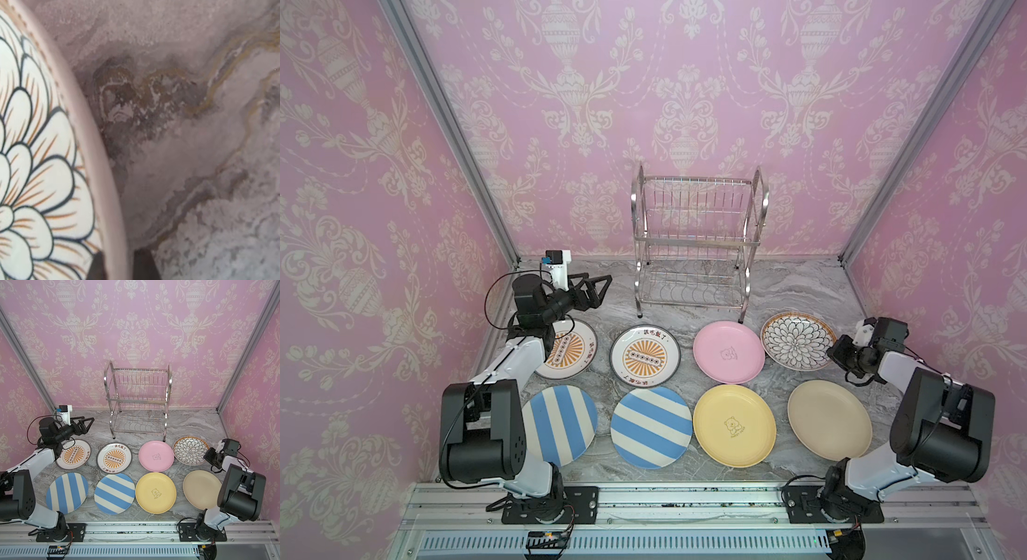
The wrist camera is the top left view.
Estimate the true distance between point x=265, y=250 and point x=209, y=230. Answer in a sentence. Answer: It's about 0.019 m.
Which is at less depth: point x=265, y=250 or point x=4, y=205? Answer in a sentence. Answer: That's point x=265, y=250.
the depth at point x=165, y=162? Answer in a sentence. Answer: I'd say 0.135 m.
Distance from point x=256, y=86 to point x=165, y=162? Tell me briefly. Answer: roughly 0.043 m
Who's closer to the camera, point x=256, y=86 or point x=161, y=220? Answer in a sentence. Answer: I'd say point x=256, y=86.
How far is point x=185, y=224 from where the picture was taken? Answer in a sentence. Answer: It's about 0.135 m away.
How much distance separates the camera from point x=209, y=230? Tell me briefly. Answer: Maybe 0.131 m.
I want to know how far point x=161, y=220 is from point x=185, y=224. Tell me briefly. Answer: roughly 0.010 m
